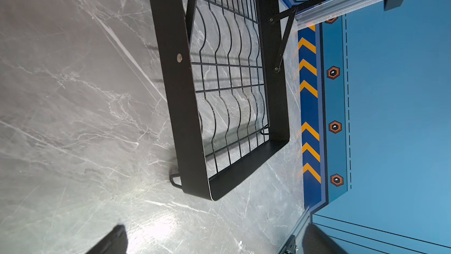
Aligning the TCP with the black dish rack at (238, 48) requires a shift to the right.
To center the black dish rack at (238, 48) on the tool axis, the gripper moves 1.7 in right and 2.5 in up.
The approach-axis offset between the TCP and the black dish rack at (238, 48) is 13.7 in.
